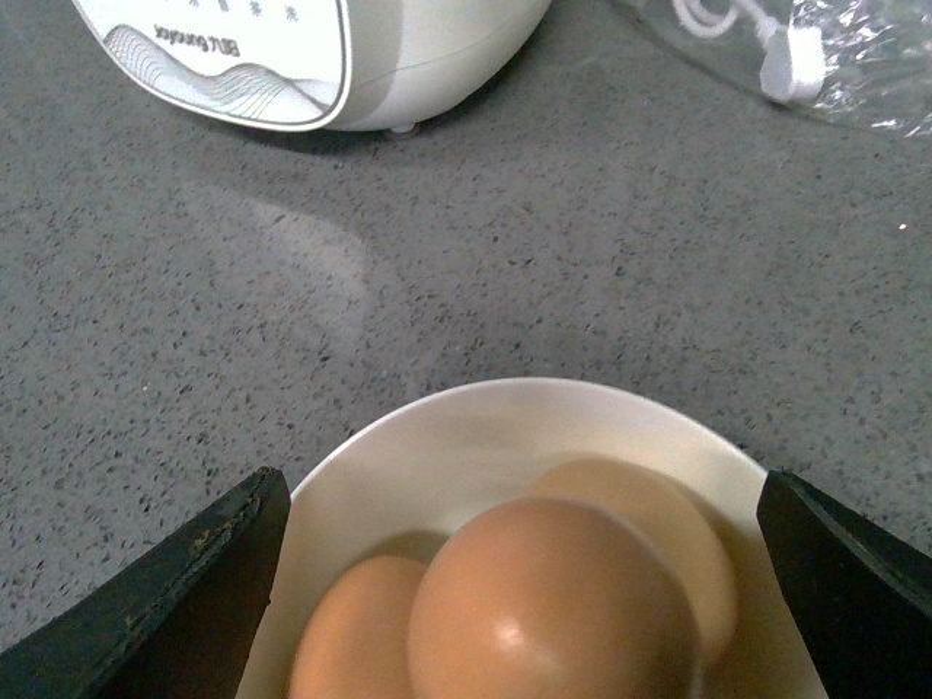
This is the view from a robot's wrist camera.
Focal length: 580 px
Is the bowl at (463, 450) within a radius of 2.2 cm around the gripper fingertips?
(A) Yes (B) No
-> B
